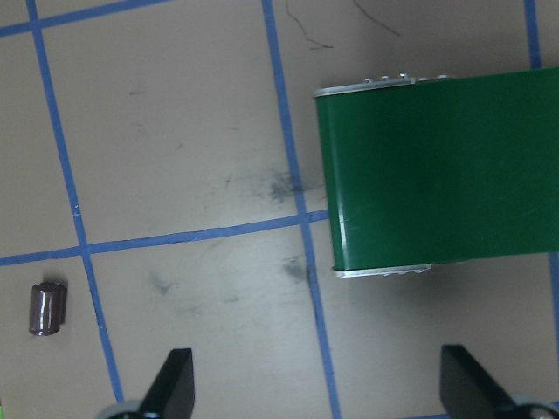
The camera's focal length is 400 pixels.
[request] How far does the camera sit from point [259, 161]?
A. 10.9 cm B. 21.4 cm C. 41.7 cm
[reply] C
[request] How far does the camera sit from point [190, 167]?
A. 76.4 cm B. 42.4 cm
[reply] B
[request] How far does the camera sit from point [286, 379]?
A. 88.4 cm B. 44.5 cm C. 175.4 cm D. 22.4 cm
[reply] B
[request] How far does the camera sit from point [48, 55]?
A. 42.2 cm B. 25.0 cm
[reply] A
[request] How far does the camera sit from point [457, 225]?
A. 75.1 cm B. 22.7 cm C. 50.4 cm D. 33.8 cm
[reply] D
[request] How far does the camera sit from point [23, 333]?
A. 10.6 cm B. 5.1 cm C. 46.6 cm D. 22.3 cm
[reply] C
